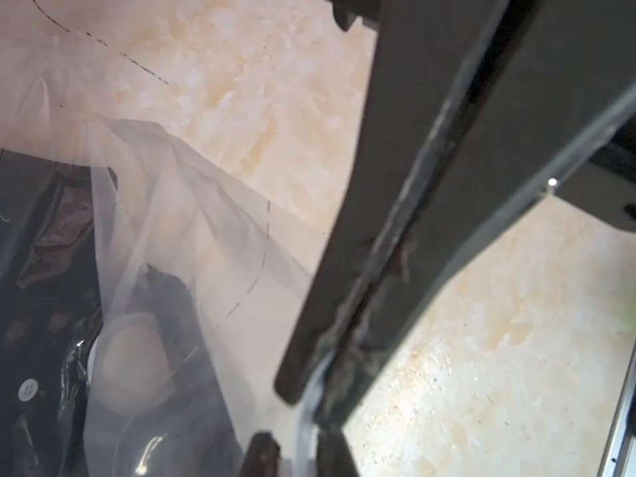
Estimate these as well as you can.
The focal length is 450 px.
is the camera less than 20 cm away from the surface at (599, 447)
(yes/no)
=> no
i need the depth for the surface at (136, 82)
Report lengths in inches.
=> 13.0 in
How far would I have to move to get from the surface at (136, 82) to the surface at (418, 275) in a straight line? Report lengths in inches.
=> 12.9 in
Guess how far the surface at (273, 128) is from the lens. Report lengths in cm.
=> 35.9 cm
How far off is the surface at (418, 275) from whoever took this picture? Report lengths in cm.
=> 6.9 cm
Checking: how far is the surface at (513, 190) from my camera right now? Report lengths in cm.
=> 6.6 cm
